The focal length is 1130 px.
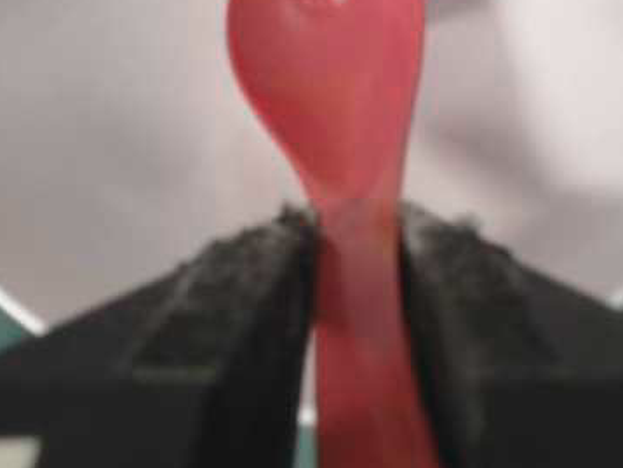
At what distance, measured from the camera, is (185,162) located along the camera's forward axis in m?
0.21

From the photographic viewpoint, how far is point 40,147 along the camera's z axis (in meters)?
0.20

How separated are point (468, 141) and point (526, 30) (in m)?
0.02

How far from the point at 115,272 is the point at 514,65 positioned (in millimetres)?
80

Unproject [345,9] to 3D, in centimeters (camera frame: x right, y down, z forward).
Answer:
(0.6, -3.9, 19.6)

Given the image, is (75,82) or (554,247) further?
(75,82)

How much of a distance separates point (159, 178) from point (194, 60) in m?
0.03

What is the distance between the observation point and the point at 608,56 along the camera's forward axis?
0.616 ft

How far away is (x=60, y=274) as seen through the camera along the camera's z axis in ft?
0.64

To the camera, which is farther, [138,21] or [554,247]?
[138,21]

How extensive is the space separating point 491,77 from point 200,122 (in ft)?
0.18

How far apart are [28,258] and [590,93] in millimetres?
99

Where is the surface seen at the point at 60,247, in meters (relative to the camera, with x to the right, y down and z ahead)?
(-0.043, 0.002, 0.197)

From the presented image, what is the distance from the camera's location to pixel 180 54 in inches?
8.64

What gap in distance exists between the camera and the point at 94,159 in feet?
0.69

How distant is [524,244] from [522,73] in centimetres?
3.6

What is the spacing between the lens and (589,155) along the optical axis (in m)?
0.18

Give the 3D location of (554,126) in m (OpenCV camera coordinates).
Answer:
(0.042, -0.019, 0.194)

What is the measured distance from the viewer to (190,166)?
0.699ft

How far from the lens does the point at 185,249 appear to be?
0.667ft
